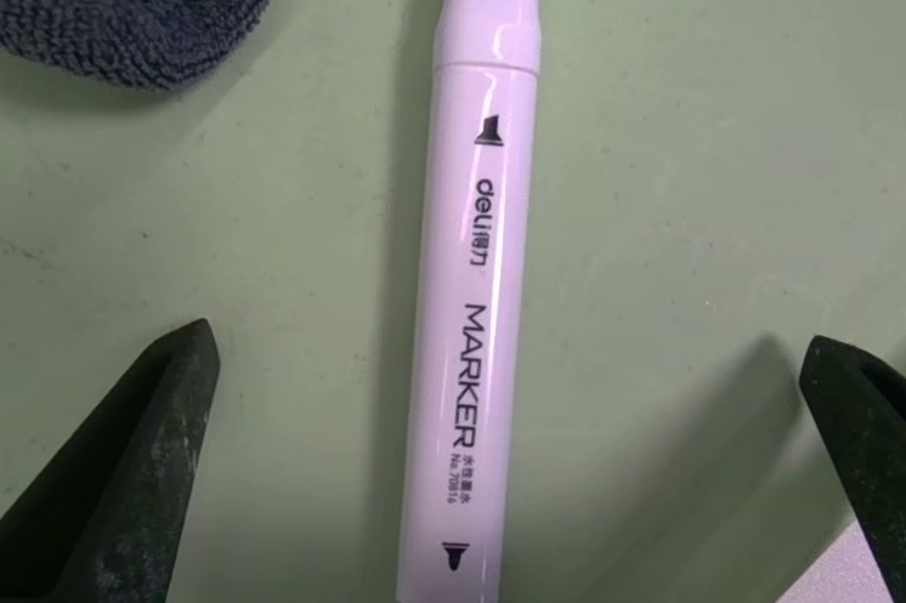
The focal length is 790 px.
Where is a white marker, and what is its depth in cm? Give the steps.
Location: (487, 29)
Edges: (414, 371), (514, 379)
Size in pixels = √((514 - 414)² + (379 - 371)²) = 100 px
True size ≈ 1.5 cm
Distance = focal length · true size / size in pixels = 790 · 1.5 / 100 = 11.8 cm
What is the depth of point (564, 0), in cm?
12.5
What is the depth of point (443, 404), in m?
0.115
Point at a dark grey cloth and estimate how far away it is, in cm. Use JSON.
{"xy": [131, 15], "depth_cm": 9.7}
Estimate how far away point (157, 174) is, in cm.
12.4
